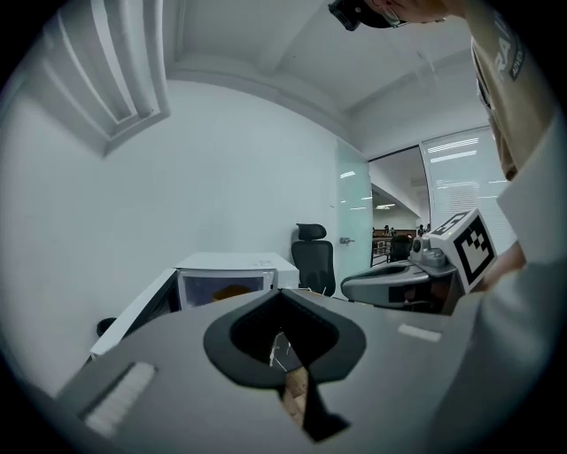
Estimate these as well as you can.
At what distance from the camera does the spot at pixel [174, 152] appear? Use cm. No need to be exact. approx. 78cm
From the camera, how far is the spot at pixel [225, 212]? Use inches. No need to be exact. approx. 39in
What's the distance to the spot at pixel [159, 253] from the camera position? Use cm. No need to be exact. approx. 74cm
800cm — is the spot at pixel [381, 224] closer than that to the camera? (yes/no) yes
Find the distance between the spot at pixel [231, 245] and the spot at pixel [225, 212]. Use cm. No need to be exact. approx. 26cm
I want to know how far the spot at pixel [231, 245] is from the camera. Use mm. approx. 1002mm
